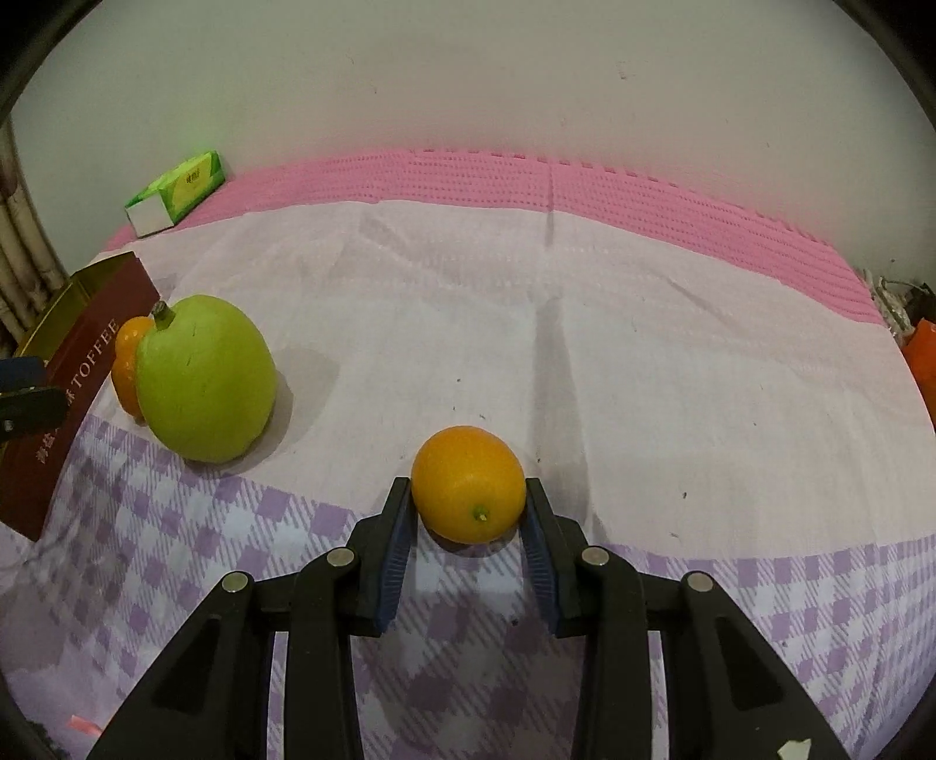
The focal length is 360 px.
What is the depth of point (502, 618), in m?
0.099
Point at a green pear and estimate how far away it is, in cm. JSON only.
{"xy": [206, 370], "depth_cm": 10.0}
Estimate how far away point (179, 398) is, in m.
0.096
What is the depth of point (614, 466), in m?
0.128
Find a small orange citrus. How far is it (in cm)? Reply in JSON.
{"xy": [469, 486], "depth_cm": 9.7}
